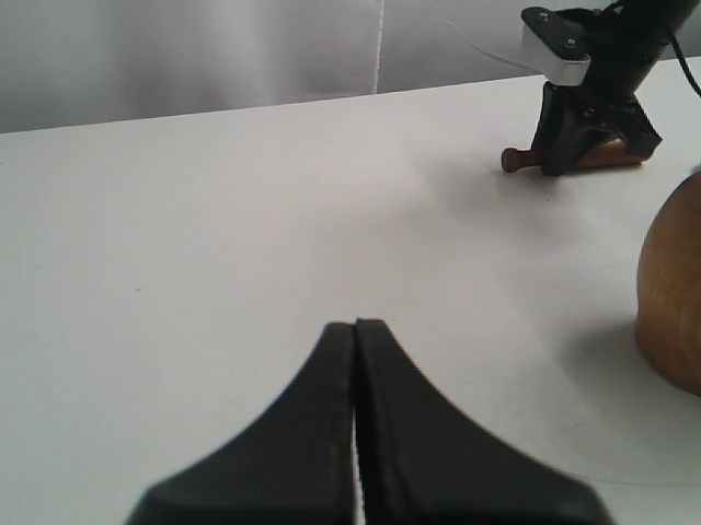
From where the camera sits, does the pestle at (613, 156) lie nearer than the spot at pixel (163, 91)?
Yes

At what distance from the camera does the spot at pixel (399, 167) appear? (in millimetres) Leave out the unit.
525

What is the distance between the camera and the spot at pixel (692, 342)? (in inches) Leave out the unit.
11.2

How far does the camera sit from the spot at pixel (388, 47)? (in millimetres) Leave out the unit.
687

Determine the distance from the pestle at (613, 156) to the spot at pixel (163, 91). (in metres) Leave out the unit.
0.512

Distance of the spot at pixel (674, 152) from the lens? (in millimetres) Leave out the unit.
510

